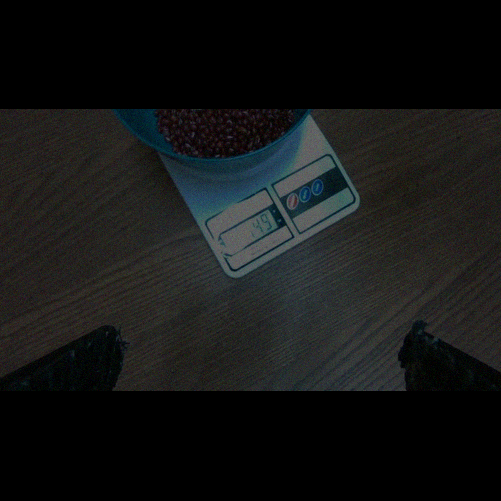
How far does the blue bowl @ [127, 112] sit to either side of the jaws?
10.7 cm left.
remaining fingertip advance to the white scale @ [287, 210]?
About 20.2 cm.
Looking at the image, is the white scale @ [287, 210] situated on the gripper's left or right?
Right.
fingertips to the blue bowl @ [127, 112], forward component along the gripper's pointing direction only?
About 17.5 cm.
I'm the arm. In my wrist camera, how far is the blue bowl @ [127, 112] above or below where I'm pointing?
6.0 cm up.
